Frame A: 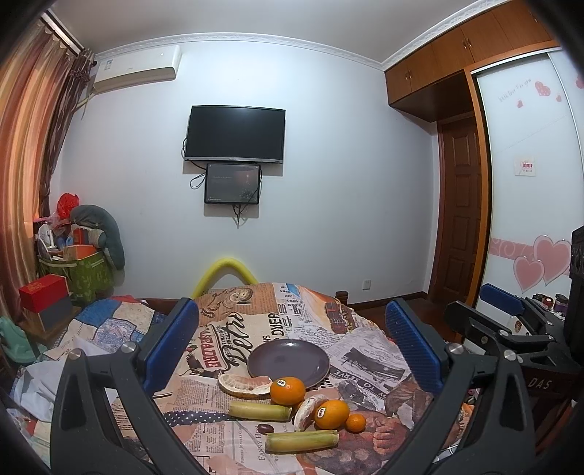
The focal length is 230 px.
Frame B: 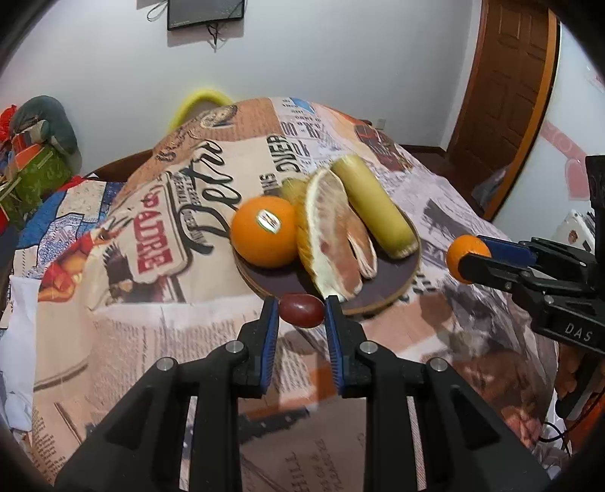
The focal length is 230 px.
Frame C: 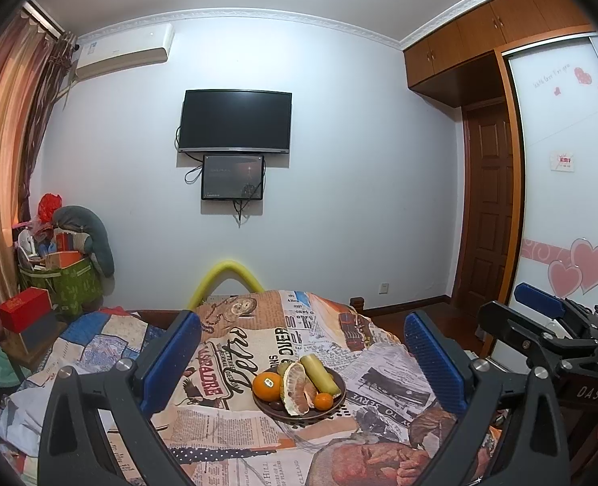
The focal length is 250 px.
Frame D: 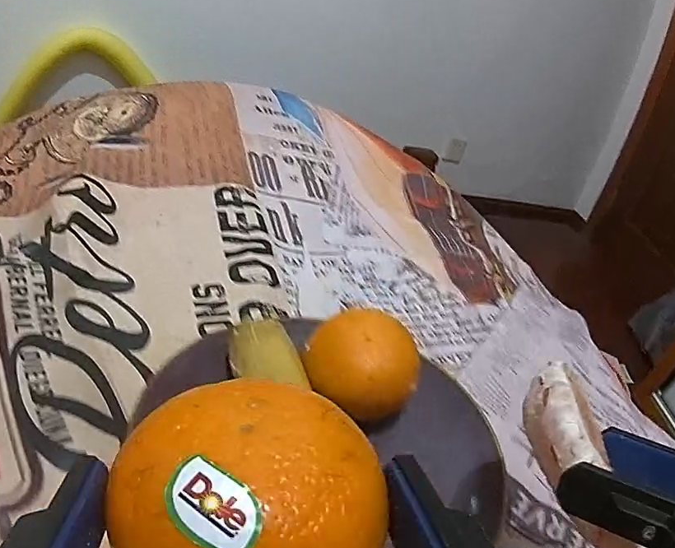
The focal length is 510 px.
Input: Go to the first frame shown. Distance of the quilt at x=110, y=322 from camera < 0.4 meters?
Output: No.
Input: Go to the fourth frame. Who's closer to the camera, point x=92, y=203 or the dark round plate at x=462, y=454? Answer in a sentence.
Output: I'd say the dark round plate at x=462, y=454.
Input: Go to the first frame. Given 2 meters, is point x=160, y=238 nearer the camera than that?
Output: Yes.
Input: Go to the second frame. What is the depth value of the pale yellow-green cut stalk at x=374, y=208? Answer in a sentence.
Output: I'd estimate 0.21 meters.
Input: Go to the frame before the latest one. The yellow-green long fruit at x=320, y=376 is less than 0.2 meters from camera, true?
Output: No.
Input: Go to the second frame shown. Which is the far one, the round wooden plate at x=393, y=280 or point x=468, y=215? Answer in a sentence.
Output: Point x=468, y=215 lies farther out.
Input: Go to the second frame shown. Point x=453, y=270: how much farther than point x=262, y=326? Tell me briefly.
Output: Roughly 0.04 meters.
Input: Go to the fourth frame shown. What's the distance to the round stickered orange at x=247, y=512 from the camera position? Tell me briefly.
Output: About 0.08 meters.
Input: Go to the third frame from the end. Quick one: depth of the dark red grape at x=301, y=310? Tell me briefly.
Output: Somewhere near 0.12 meters.
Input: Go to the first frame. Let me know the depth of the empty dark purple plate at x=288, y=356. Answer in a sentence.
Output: It's roughly 0.52 meters from the lens.
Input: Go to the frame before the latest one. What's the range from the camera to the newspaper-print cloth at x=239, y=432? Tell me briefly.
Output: Around 0.33 meters.
